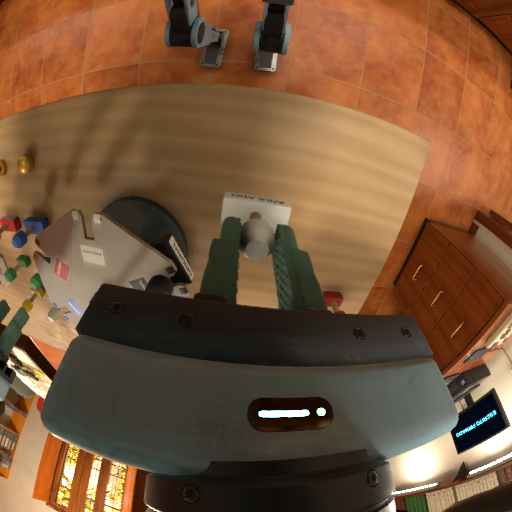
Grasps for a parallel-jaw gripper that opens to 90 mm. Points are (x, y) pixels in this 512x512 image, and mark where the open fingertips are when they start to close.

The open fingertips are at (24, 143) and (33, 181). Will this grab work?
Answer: Yes

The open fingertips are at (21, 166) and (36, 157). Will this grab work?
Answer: Yes

